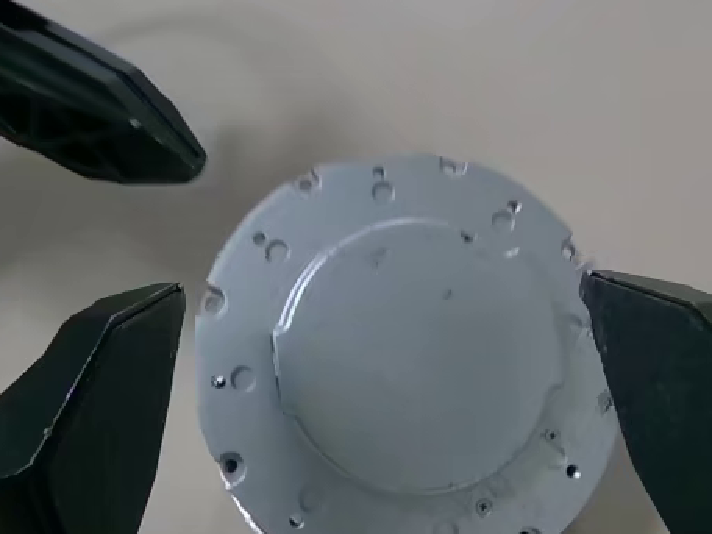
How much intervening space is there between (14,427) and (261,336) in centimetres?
5.3

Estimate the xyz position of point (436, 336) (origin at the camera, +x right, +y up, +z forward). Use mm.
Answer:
(14, -12, 113)

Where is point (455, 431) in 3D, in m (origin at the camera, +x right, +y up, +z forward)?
(0.017, -0.029, 0.110)

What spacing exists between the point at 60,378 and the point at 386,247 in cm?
6.4

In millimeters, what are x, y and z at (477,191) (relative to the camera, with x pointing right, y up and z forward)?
(23, 15, 119)

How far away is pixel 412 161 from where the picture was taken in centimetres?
12.0

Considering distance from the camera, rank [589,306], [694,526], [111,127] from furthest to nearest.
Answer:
[111,127] > [589,306] > [694,526]

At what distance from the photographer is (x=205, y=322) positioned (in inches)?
4.32

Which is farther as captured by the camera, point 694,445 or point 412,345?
point 412,345

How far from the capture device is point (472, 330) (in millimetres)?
113

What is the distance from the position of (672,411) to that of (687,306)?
0.53 inches

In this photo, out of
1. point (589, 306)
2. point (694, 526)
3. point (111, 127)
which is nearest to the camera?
point (694, 526)

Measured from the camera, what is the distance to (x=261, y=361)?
0.359 ft

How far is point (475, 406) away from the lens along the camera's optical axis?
0.111 metres

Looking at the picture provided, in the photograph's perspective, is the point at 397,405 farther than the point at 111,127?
No

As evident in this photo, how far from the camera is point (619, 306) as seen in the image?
9.4 cm

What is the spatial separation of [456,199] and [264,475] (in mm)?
61

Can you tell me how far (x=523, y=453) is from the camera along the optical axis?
4.34 inches

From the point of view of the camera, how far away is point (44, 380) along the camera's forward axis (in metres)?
0.065

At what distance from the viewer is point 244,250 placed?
0.113 meters

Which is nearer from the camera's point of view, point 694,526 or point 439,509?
point 694,526

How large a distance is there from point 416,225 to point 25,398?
0.074 meters
